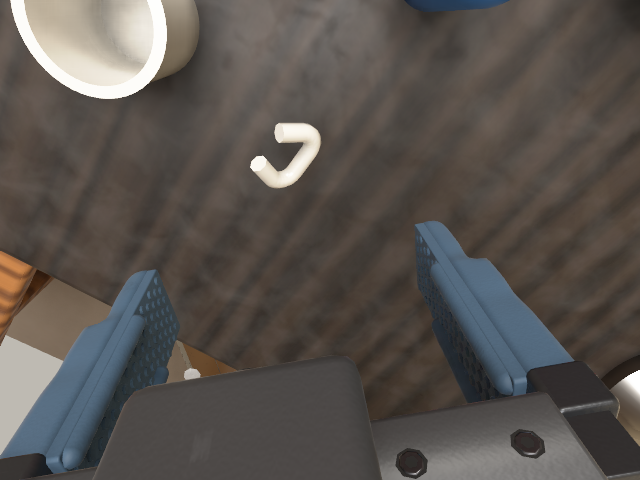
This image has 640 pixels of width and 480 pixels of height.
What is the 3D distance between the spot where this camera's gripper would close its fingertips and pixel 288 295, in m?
0.367

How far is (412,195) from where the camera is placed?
0.453 m

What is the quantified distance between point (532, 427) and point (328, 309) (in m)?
0.469

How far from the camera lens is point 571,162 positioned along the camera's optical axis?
43.3cm

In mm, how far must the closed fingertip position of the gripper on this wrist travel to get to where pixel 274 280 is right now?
356

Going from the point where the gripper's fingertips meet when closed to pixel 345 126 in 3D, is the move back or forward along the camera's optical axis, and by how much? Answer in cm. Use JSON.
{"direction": "forward", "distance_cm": 26.1}

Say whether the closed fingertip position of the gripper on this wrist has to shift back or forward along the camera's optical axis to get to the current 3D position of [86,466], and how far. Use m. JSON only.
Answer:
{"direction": "back", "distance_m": 0.064}

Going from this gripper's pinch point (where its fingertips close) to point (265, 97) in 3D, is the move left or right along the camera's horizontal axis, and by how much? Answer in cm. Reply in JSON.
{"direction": "left", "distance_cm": 4.3}

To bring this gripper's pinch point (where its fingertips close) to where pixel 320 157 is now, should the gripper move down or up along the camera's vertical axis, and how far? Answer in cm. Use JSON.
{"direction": "up", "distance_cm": 10.1}

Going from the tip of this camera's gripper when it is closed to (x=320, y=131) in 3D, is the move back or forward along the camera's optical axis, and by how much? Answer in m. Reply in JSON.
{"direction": "forward", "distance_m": 0.263}

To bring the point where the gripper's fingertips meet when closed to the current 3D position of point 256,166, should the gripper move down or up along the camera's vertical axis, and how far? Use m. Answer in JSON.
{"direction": "up", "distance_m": 0.076}

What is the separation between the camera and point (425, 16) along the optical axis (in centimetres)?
37.1

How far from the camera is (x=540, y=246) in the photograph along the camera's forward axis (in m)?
0.482

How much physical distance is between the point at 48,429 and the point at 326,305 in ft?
1.449

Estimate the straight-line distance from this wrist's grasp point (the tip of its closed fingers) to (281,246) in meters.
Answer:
0.330

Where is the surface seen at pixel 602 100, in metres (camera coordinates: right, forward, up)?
(0.277, 0.404, 0.137)

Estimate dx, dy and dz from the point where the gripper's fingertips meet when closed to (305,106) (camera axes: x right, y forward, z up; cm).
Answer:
(-0.4, 25.2, 14.7)

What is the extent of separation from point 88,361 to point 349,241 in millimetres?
385

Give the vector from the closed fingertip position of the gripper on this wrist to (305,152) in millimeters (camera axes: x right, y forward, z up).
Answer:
(-2, 205, 91)

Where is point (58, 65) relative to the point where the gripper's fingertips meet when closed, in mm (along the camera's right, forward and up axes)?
(-182, 146, 143)
